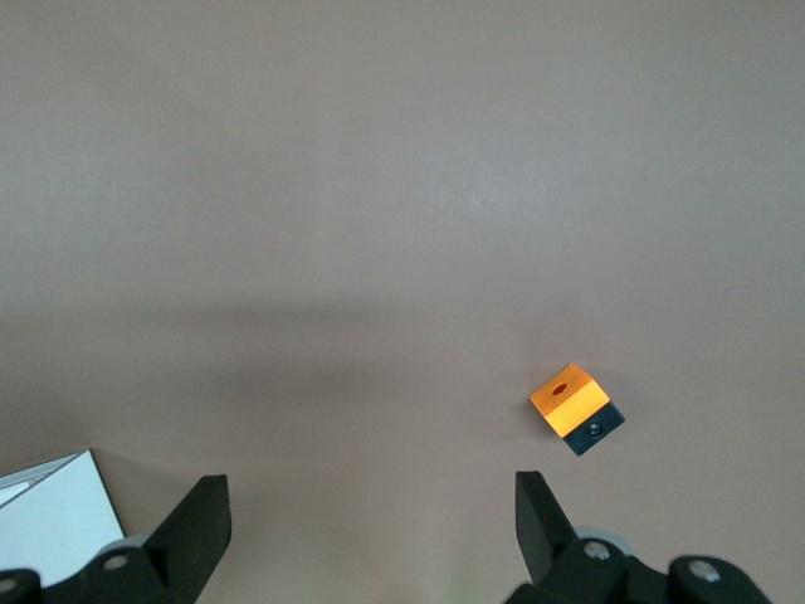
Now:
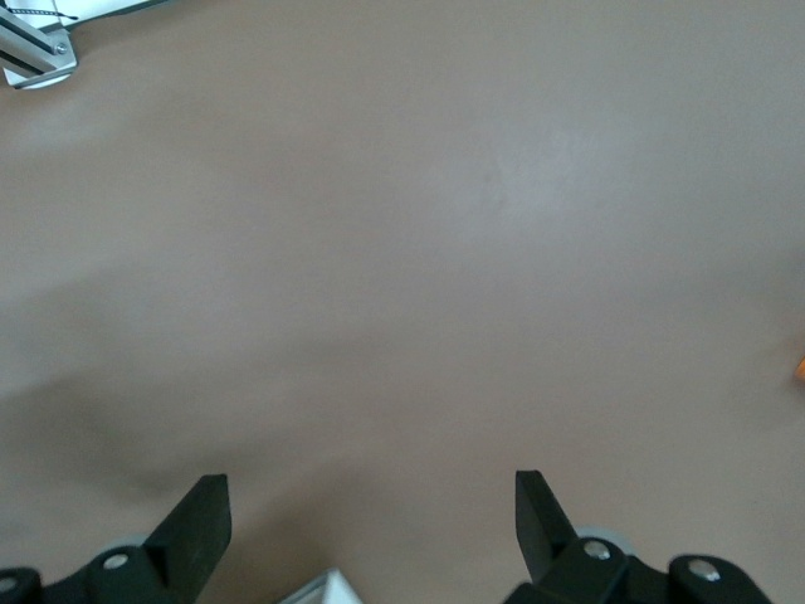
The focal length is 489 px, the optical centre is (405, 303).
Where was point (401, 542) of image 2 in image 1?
[157, 444]
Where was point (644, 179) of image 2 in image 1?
[448, 192]
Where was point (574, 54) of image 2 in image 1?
[416, 62]
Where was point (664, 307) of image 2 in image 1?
[435, 309]
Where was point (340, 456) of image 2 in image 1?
[121, 354]
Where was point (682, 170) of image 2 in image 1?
[483, 194]
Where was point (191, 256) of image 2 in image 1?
[29, 136]
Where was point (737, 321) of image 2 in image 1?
[494, 340]
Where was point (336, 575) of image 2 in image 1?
[85, 456]
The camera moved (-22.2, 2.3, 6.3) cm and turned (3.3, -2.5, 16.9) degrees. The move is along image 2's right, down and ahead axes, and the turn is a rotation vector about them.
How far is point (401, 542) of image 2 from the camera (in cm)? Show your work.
In image 1: (157, 444)
Lens distortion: small
With the camera's turn undone = (157, 444) rotated by (-3.3, 2.5, -16.9) degrees = (233, 535)
Parallax in x = 233 − 401 = -168 px
Pixels from centre = 233 − 405 = -172 px
Depth = (focal length × move right − pixels from centre × move ahead) / parallax = (489 × (-22.2) − (-172) × 6.3) / (-168) = (-10855.8 − (-1083.6)) / (-168) = -9772.2 / (-168) = 58.2 cm
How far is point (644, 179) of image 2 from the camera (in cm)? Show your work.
In image 1: (448, 192)
Lens distortion: small
With the camera's turn undone = (448, 192) rotated by (-3.3, 2.5, -16.9) degrees = (439, 210)
Parallax in x = 439 − 644 = -205 px
Pixels from centre = 439 − 405 = 34 px
Depth = (focal length × move right − pixels from centre × move ahead) / parallax = (489 × (-22.2) − 34 × 6.3) / (-205) = (-10855.8 − 214.2) / (-205) = -11070 / (-205) = 54.0 cm
